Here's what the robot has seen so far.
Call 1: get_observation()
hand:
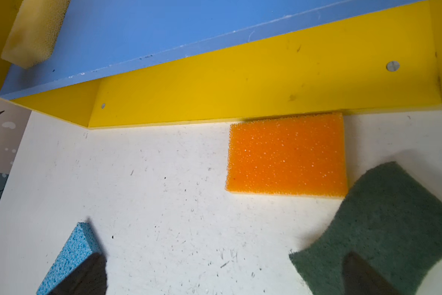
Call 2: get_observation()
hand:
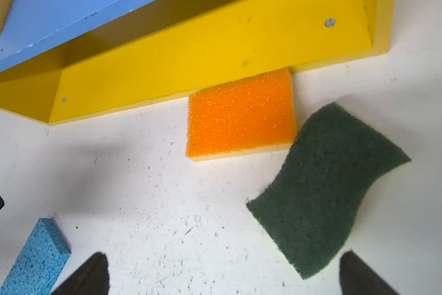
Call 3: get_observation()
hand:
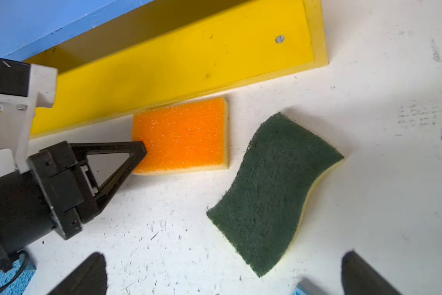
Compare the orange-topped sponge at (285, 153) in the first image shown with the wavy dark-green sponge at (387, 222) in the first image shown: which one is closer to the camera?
The wavy dark-green sponge.
